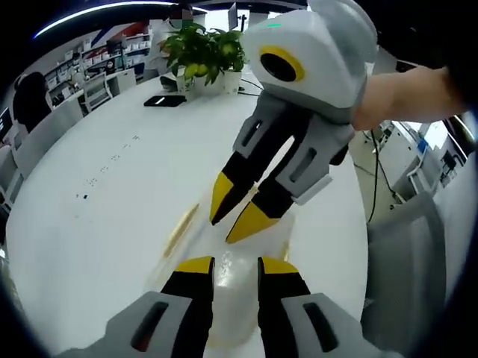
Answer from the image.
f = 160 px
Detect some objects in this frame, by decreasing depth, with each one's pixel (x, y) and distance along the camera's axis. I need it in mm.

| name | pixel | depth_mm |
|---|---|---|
| white plant pot | [184, 86] | 544 |
| white plant pot | [228, 82] | 506 |
| black smartphone | [168, 101] | 493 |

